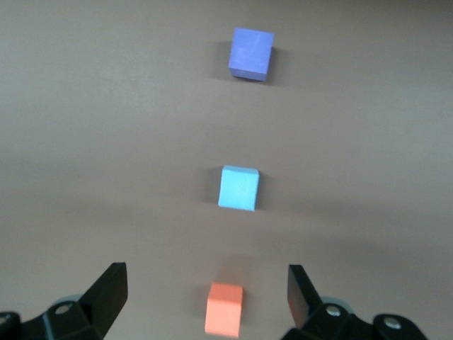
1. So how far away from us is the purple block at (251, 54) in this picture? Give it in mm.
~416 mm
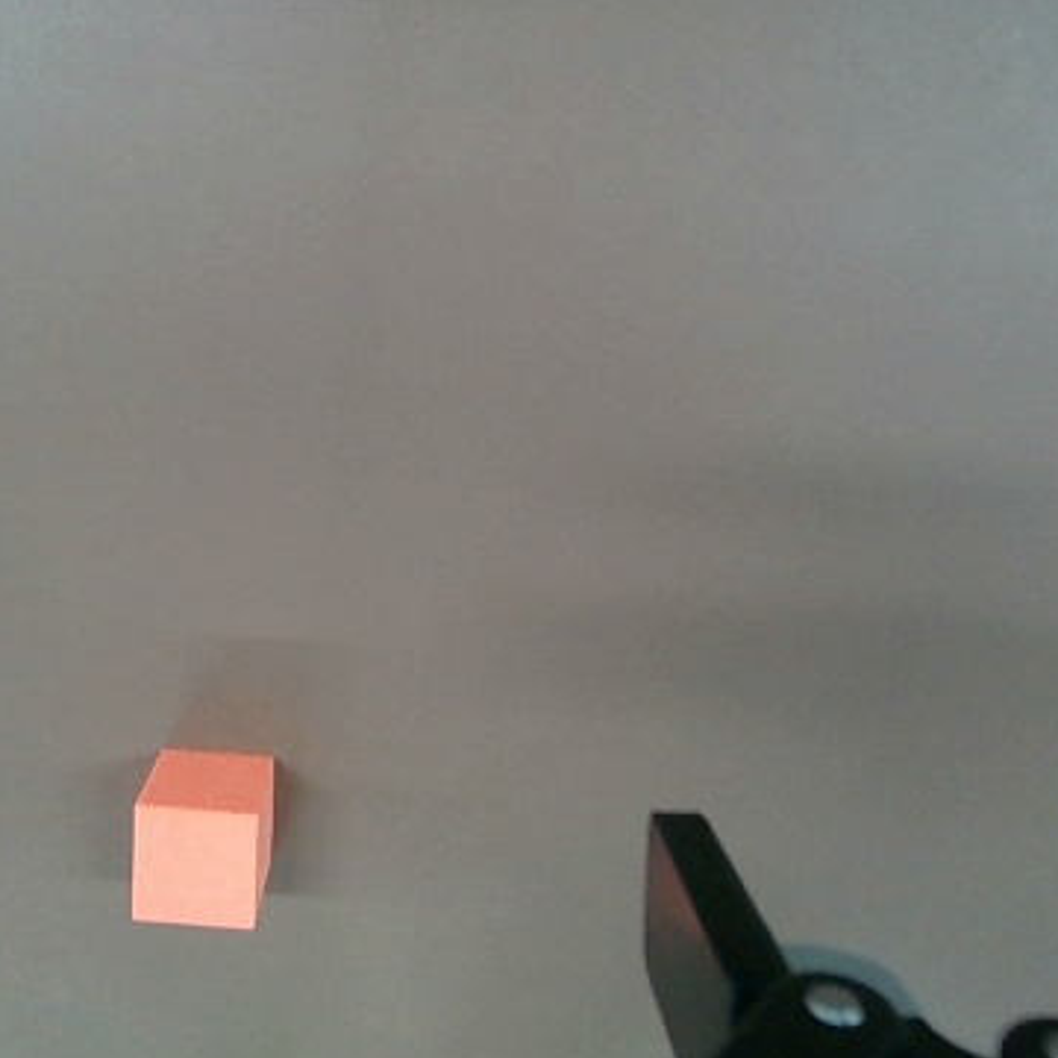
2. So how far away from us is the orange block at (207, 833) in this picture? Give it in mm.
~544 mm
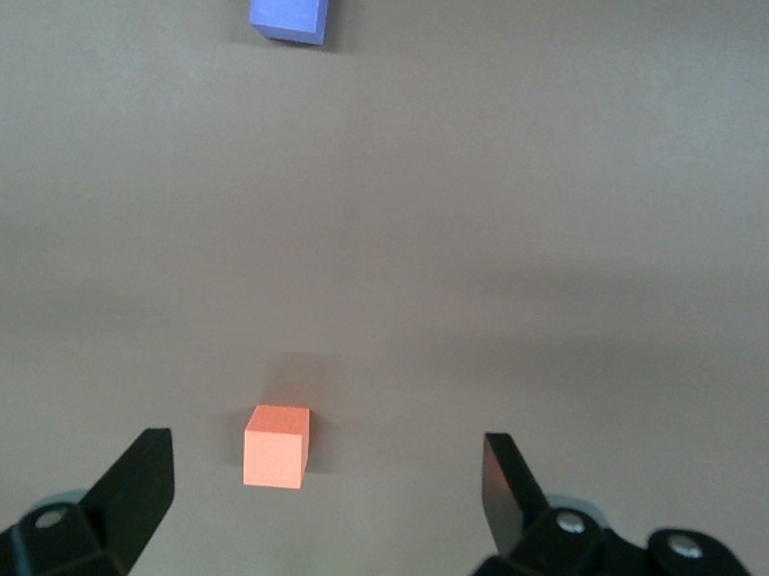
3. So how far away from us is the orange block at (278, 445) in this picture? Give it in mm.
~544 mm
